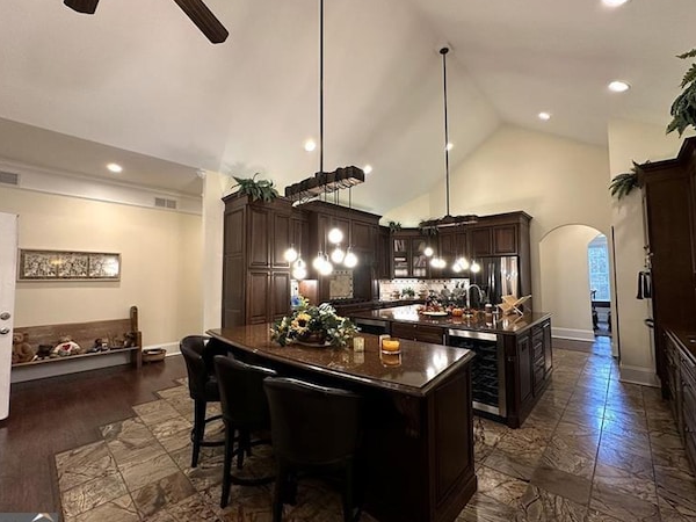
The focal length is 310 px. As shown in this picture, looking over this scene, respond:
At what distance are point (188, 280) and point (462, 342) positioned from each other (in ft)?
17.6

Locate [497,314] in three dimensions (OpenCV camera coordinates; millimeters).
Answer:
(1980, 716, 4127)

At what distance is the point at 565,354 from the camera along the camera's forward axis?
5890 mm

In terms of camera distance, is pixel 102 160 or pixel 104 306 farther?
pixel 104 306

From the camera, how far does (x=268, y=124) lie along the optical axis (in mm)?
4760

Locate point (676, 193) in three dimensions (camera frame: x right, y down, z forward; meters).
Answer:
(3.95, -0.82, 3.75)

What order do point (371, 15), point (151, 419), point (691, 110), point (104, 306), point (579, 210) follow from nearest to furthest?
point (691, 110) → point (151, 419) → point (371, 15) → point (104, 306) → point (579, 210)

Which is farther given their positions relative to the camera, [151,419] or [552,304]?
[552,304]

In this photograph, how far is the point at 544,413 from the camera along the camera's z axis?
344 centimetres

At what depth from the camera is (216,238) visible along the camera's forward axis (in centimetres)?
518

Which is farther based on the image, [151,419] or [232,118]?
[232,118]

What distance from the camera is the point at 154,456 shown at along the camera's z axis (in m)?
2.65

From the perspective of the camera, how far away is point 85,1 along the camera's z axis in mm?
1642

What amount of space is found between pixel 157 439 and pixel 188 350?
1.21 m

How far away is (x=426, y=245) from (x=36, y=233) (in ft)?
24.3

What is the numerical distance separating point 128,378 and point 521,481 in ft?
17.2

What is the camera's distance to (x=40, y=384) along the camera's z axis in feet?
14.6

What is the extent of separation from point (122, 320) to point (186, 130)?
3592 mm

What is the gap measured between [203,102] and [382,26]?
8.39 ft

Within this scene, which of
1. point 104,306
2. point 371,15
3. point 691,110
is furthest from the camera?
point 104,306

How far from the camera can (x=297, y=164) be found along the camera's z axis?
5780mm

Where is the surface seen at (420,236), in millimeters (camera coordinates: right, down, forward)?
(1847, -638, 7912)

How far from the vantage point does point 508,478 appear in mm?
2348
